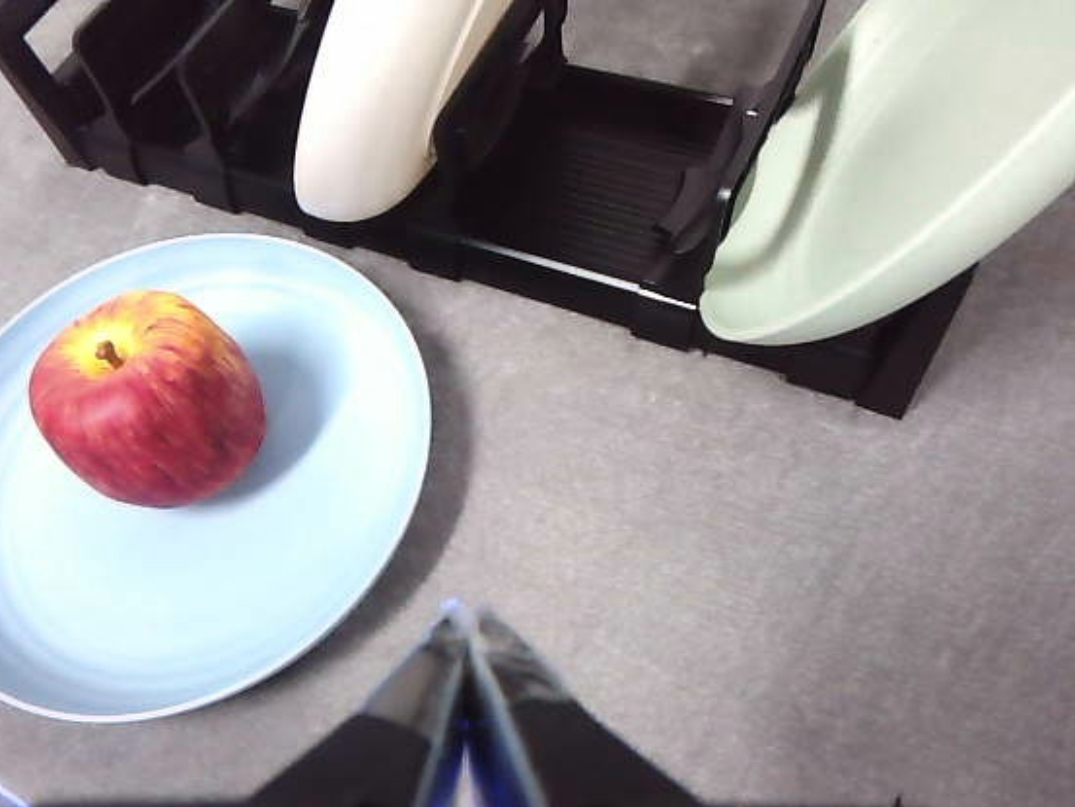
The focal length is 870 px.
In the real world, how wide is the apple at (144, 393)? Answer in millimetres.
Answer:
74
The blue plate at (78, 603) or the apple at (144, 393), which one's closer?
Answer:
apple
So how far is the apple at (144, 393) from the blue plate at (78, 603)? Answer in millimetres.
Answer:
93
